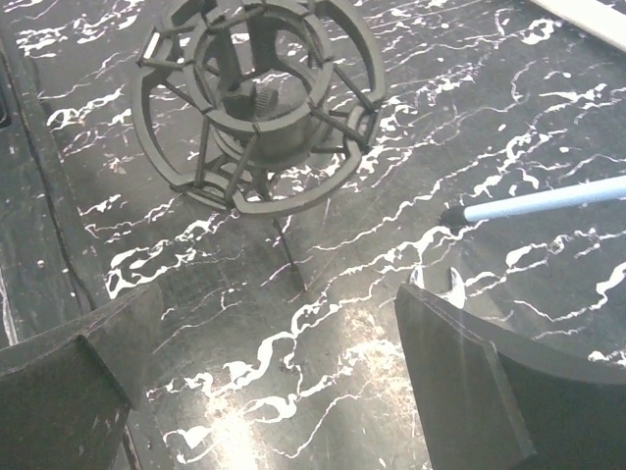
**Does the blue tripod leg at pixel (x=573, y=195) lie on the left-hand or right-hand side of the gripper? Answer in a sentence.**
Aligning the TCP with the blue tripod leg at pixel (x=573, y=195) requires a shift to the right.

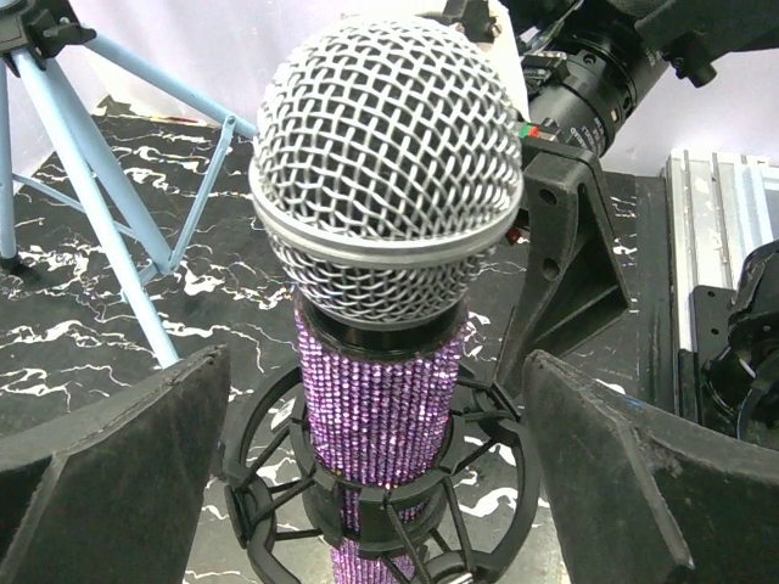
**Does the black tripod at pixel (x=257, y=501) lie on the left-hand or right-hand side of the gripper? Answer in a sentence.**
Aligning the TCP with the black tripod at pixel (x=257, y=501) requires a shift to the left.

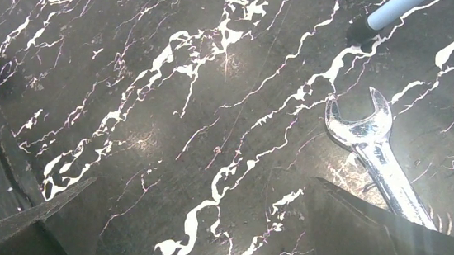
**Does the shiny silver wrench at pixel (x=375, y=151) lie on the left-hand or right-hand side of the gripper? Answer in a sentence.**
Aligning the TCP with the shiny silver wrench at pixel (x=375, y=151) requires a shift to the right.

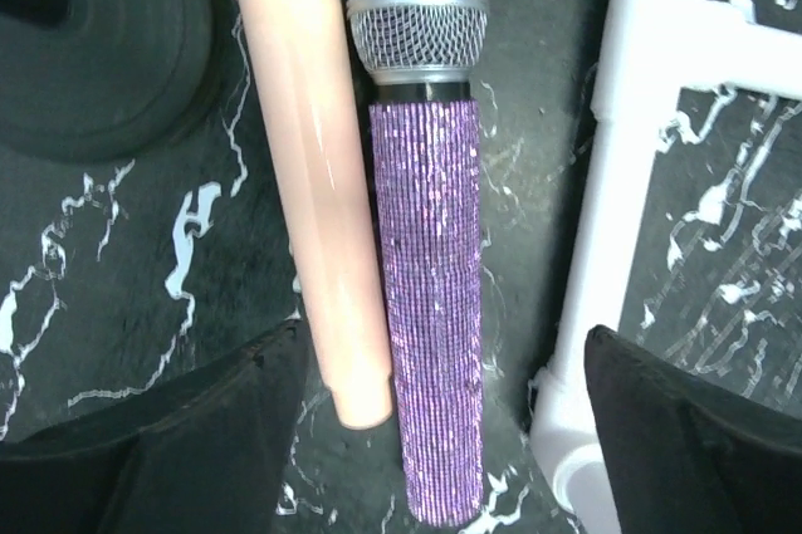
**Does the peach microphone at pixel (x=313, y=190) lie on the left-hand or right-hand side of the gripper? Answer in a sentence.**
Aligning the TCP with the peach microphone at pixel (x=313, y=190) requires a shift to the left.

